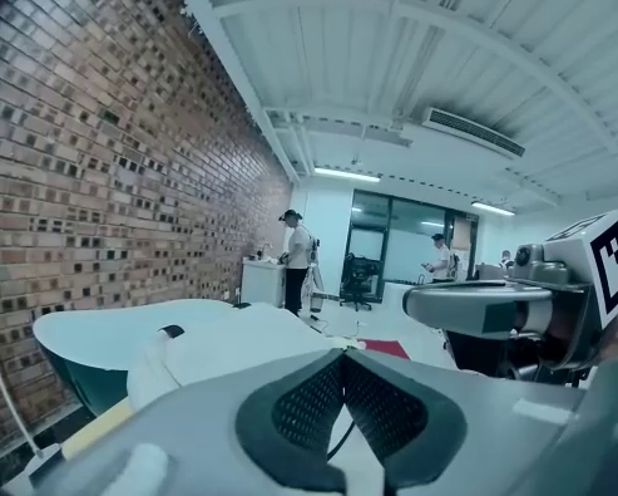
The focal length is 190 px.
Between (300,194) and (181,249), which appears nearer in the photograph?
(181,249)

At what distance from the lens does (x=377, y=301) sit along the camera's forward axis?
3887 millimetres

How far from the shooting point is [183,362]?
0.208 m

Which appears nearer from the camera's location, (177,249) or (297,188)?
(177,249)

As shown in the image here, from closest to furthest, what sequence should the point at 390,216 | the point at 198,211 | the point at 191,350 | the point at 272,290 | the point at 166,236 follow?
the point at 191,350 → the point at 166,236 → the point at 198,211 → the point at 272,290 → the point at 390,216

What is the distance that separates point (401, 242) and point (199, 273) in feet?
12.476

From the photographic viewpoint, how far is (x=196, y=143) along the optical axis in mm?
1283

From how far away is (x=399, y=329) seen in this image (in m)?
2.667

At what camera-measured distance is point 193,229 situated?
4.824 ft

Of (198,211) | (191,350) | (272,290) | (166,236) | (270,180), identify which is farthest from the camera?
(270,180)

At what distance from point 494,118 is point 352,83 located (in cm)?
168.8

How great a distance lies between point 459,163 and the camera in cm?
229.5

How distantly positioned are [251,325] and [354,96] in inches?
97.09

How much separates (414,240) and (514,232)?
2746 mm

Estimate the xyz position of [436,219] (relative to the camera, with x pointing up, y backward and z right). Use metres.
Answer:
(0.719, -3.806, 2.967)

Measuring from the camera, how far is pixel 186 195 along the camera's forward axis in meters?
1.318

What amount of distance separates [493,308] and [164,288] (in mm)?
1639

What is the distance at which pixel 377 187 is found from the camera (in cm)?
383.3

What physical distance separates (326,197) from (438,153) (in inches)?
93.19

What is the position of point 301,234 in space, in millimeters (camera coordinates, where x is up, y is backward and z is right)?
(187, -2564, -104)

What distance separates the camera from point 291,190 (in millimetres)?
4066

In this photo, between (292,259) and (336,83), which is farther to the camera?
(292,259)

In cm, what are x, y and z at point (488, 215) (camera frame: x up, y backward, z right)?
(85.8, -331.1, 423.2)
